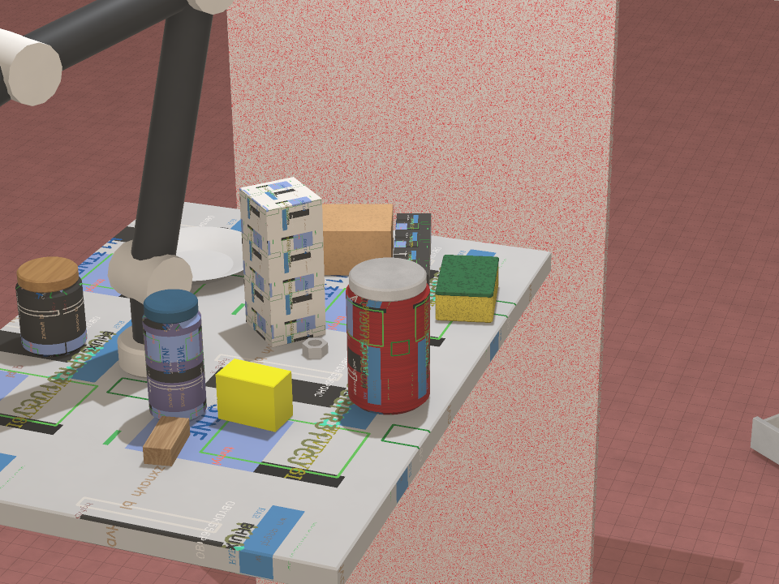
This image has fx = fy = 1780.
From the camera's point of view, is the jar at pixel (174,354) more than 0.9 m away? (yes/no)
yes

Need to know if the surface at (637,567) is further from the camera than the surface at (162,74). (yes/no)
yes

How much distance separates the camera from the sponge at pixel (466,288)? Roughly is fine. Reply in plain English.
In camera coordinates, the sponge at pixel (466,288) has a depth of 2.1 m.

Tell me the distance from the camera to the block at pixel (254,395). Roughly is fine. Reply in plain English.
The scene depth at the block at pixel (254,395) is 1.9 m.

So how far is the jar at pixel (174,354) from the block at pixel (254,395)? Roughly is fine. Reply in plain English.
The real-world distance between the jar at pixel (174,354) and the block at pixel (254,395) is approximately 0.1 m.

